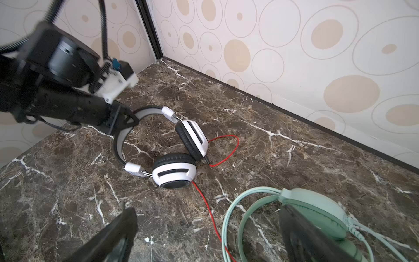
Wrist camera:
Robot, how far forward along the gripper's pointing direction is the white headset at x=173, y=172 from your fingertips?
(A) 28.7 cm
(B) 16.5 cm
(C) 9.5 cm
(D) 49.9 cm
B
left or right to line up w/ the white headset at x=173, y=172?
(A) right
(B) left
B
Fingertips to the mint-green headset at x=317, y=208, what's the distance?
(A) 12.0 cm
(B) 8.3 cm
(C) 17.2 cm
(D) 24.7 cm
D
